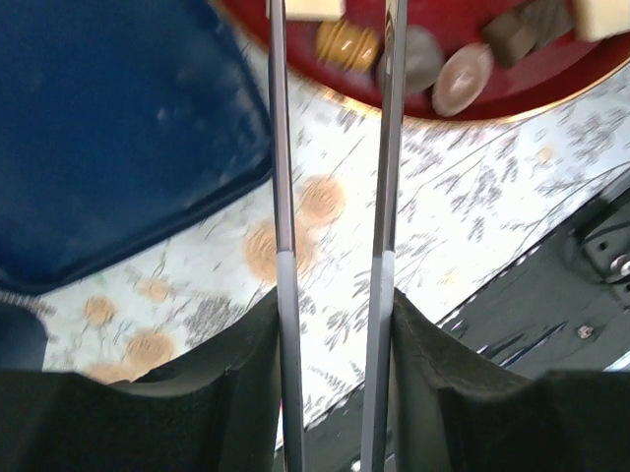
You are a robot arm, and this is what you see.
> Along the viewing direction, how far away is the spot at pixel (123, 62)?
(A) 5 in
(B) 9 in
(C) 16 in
B
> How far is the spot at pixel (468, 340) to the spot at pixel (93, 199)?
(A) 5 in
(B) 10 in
B
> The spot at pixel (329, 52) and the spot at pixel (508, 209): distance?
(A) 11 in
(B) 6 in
B
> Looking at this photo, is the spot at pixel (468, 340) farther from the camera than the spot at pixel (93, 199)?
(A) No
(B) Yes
B
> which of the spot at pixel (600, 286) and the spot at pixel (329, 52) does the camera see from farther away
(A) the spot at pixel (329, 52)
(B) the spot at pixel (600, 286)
B
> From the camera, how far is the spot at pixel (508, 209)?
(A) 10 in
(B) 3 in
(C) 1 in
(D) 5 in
A
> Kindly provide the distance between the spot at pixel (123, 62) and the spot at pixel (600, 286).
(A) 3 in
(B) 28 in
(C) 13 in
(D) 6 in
C
